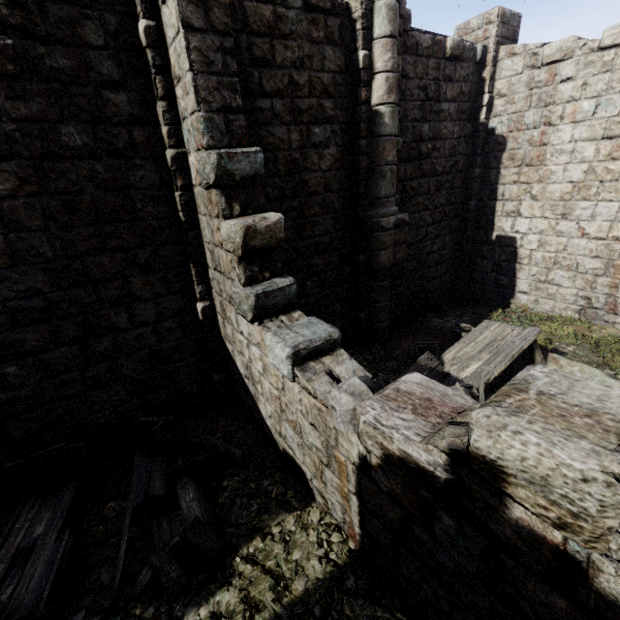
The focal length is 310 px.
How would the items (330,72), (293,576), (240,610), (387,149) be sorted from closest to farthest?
(240,610) → (293,576) → (330,72) → (387,149)

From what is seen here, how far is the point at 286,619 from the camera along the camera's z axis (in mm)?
3209

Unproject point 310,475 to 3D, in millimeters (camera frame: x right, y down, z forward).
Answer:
(7, 2314, 4344)

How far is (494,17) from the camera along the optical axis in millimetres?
8539

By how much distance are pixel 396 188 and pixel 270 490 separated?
294 inches

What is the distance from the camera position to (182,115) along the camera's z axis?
4.88 meters

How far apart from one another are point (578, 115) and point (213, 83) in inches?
355

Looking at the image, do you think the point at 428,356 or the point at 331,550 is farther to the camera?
the point at 428,356

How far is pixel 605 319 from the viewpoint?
334 inches

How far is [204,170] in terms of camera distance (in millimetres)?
4492

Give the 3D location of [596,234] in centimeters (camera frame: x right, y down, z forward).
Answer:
(752, -197, 815)

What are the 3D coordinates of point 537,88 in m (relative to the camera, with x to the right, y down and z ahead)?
(6.14, -5.98, 8.38)

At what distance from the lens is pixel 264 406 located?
5.22 m

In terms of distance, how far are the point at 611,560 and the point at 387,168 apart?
294 inches

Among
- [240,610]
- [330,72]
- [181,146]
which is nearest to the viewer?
[240,610]

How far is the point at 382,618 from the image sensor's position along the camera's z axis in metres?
3.14

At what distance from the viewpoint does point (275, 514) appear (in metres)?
4.33

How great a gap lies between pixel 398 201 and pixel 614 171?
16.9 ft

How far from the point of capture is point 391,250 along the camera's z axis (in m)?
7.95

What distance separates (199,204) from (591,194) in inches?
380

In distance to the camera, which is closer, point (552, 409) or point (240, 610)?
point (552, 409)

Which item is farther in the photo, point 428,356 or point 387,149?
point 387,149

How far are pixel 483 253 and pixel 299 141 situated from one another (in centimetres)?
762
